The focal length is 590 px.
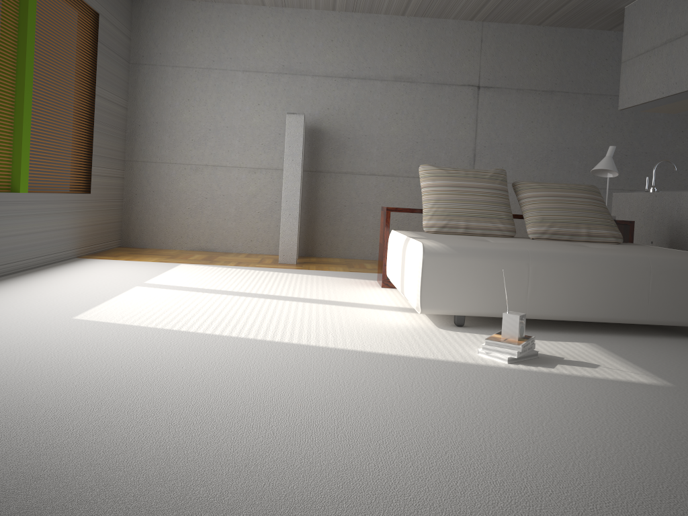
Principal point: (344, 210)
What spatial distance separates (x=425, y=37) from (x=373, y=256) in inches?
114

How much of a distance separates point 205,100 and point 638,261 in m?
5.49

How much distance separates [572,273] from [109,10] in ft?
18.6

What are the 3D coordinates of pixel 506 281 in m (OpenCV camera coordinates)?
(1.00, 0.44, 3.68)

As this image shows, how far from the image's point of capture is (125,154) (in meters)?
7.48

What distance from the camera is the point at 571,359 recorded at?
3.09 metres

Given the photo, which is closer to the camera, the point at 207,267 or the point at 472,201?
the point at 472,201

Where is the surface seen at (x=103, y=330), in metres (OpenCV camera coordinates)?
(-1.28, 0.64, 3.15)

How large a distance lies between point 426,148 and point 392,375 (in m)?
5.33

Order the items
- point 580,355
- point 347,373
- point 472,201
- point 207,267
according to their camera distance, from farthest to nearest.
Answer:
point 207,267, point 472,201, point 580,355, point 347,373

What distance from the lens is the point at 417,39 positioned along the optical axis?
7614 millimetres

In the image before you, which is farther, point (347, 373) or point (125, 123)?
point (125, 123)

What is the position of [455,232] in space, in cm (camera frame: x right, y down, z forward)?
(92, 18, 494)

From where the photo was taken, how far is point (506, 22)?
7624 millimetres

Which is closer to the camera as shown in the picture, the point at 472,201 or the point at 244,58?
the point at 472,201

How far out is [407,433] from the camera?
1.99 m

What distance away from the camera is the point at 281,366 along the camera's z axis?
267cm

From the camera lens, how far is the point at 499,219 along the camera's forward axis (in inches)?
196

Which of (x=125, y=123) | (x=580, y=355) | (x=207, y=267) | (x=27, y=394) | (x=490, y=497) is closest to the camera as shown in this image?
(x=490, y=497)

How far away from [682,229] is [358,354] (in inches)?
159

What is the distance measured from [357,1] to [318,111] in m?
1.41

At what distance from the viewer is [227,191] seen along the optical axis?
297 inches

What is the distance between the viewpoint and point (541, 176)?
25.3 feet
